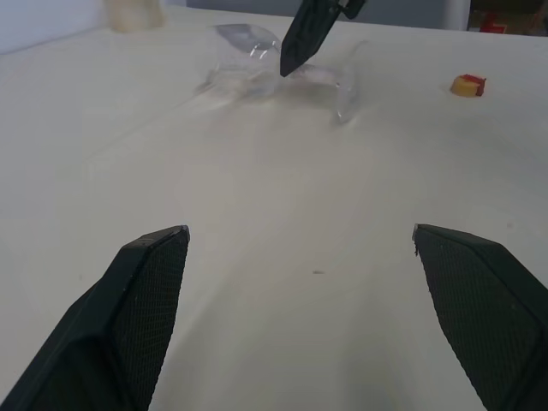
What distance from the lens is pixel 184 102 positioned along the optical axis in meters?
0.38

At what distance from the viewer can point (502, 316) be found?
0.211 ft

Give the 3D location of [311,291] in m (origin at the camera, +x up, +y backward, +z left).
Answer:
(-0.044, -0.178, -0.020)

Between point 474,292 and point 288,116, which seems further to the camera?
point 288,116

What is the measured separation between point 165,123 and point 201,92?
0.252 ft

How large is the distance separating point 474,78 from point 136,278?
16.14 inches

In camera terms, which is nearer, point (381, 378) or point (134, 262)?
point (134, 262)

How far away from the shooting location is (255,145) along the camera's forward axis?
304 mm

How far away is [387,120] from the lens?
0.32 metres

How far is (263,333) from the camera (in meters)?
0.16

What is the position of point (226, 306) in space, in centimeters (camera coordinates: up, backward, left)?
(-5.0, -17.3, 2.4)

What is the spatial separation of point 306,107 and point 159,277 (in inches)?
12.03

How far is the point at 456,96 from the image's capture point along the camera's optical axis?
35.7 cm

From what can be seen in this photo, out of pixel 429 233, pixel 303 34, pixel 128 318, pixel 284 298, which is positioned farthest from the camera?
pixel 303 34

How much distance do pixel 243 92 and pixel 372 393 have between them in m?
0.34

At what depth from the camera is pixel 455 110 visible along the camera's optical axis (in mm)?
335

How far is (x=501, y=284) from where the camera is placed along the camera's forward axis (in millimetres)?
65
